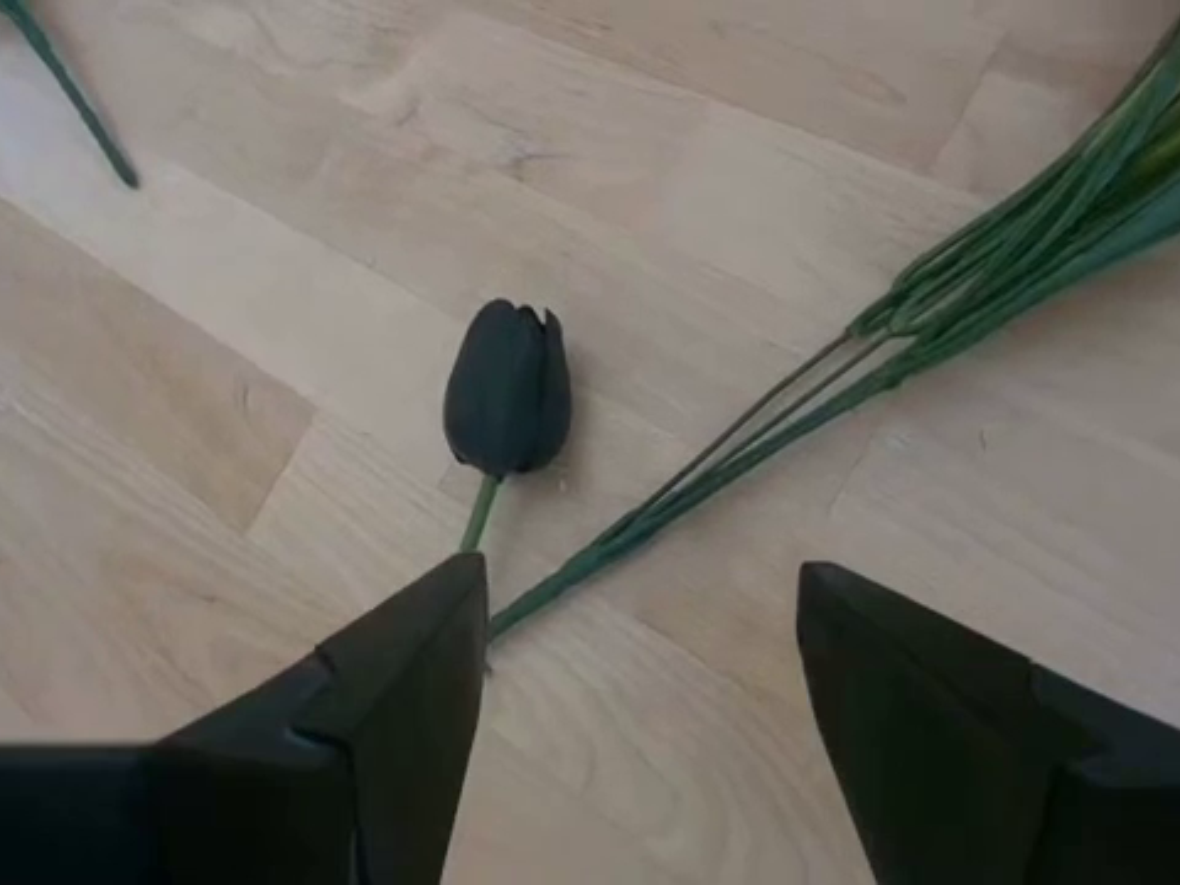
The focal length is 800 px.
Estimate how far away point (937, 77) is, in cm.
21.7
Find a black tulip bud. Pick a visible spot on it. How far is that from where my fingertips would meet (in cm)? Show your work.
Where the fingertips would meet: at (649, 583), depth ≈ 10.9 cm
Black tulip bud: at (510, 389), depth ≈ 20.4 cm
Ahead = object depth − fingertip depth = 20.4 − 10.9 = 9.5 cm
Right of the fingertips ≈ -2.6 cm
Down from the fingertips ≈ -3.4 cm
Straight-line distance = √(ahead² + right² + down²) = √(9.5² + (-2.6)² + (-3.4)²) = 10.4 cm
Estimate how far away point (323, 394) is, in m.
0.256
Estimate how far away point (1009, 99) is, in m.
0.210
